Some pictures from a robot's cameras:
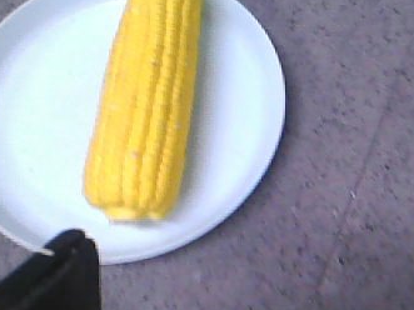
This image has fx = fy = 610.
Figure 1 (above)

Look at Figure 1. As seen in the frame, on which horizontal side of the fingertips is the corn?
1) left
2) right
1
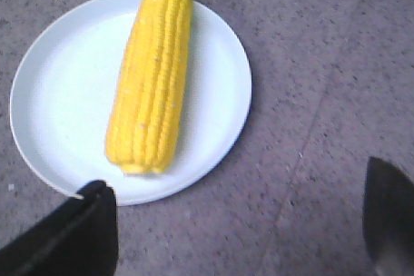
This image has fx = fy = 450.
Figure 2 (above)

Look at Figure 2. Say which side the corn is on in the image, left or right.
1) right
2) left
2
